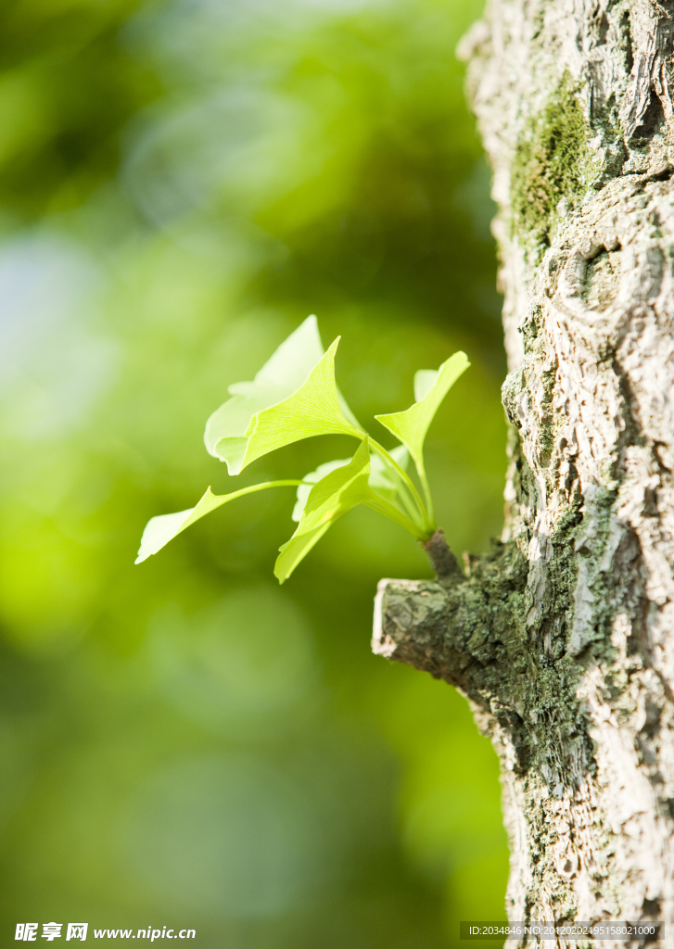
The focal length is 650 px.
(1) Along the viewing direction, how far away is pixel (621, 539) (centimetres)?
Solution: 9.5 centimeters
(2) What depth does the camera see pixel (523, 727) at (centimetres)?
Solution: 11.5 centimeters
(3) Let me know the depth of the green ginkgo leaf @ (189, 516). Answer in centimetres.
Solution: 10.9 centimeters
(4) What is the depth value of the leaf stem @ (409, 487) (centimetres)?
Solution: 12.7 centimeters
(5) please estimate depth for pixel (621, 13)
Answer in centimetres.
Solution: 12.5 centimeters
